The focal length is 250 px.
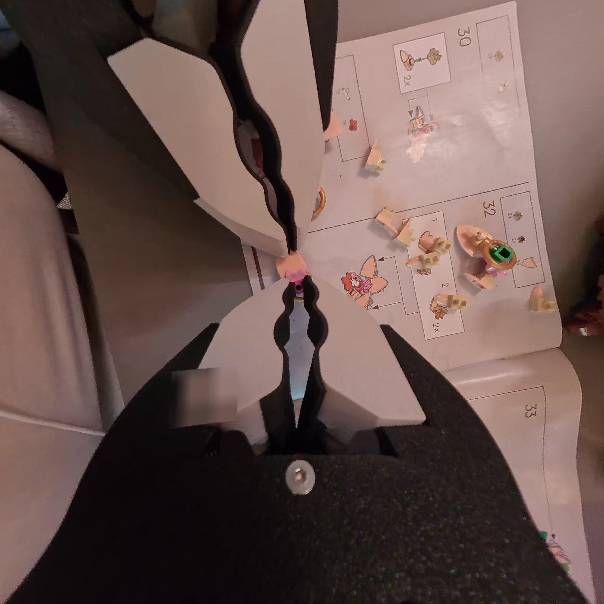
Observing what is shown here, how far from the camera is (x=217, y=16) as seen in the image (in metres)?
0.088

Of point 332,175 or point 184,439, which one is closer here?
point 184,439

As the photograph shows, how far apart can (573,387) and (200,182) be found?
226mm

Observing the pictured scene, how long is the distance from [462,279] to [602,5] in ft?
0.539

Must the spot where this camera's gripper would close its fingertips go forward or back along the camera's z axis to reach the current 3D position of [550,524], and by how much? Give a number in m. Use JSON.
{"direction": "forward", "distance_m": 0.023}

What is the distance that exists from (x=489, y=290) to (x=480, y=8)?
0.157 meters

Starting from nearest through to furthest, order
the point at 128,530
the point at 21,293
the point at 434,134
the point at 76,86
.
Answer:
the point at 128,530
the point at 76,86
the point at 21,293
the point at 434,134

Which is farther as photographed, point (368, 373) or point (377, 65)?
point (377, 65)

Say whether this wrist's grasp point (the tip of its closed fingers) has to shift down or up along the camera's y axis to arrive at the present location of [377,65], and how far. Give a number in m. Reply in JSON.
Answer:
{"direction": "up", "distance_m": 0.124}

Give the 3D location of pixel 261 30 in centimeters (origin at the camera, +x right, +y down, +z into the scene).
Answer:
(-1.3, -8.5, 7.9)

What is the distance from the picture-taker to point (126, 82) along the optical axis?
7.1cm

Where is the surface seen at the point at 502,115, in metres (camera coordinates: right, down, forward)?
(0.115, -0.107, 0.145)

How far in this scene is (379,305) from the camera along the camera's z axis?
15.6 cm

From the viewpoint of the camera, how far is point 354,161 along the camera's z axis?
0.149m

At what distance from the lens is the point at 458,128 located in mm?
146

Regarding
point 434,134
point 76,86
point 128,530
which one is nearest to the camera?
point 128,530

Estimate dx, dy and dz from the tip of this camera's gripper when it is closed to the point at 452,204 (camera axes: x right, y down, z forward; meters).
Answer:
(0.091, -0.047, 0.007)

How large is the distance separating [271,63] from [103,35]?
0.153ft

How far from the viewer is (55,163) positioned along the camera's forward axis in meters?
0.154

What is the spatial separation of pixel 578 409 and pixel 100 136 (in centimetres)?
32.9

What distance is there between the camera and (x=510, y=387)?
0.153 metres

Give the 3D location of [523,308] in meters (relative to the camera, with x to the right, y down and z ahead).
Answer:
(0.134, 0.004, 0.154)

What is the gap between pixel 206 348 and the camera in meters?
0.083

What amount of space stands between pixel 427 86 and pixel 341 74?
0.049 m

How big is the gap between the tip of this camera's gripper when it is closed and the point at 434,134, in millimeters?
117

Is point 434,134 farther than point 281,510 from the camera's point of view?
Yes

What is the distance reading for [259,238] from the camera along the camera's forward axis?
0.120m
